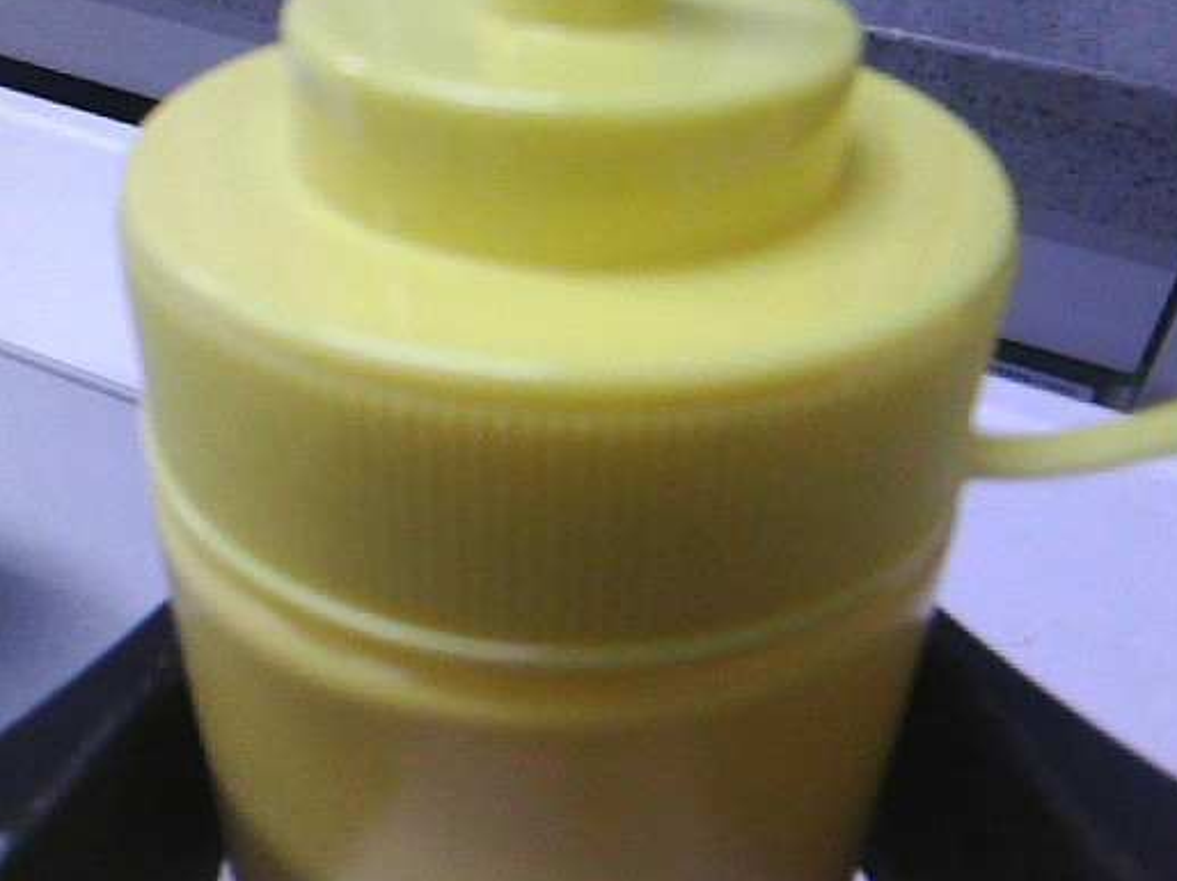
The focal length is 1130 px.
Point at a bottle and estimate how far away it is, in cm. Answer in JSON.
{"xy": [571, 300], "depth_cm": 6.2}
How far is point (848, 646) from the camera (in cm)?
7.5
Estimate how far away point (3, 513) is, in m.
0.229
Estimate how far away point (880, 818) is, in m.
0.072
